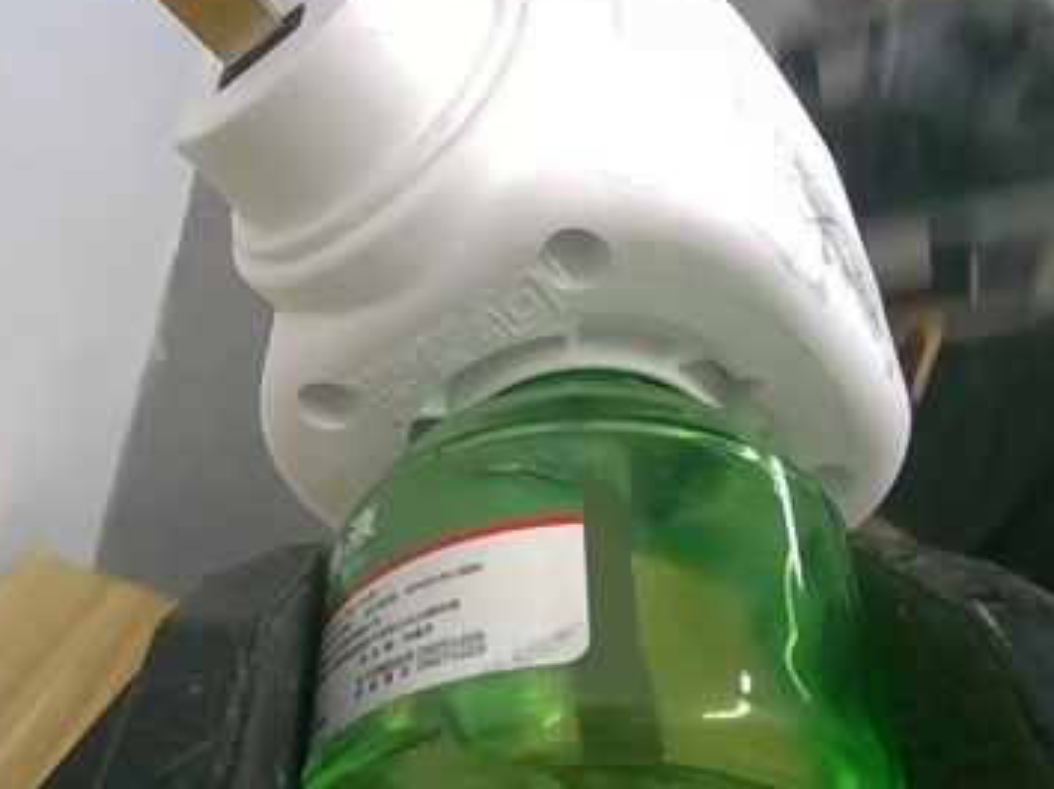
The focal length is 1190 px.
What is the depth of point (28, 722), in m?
0.466
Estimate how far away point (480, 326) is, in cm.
9.6
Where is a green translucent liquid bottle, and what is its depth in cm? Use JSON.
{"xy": [596, 739], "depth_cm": 6.8}
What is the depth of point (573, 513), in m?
0.078
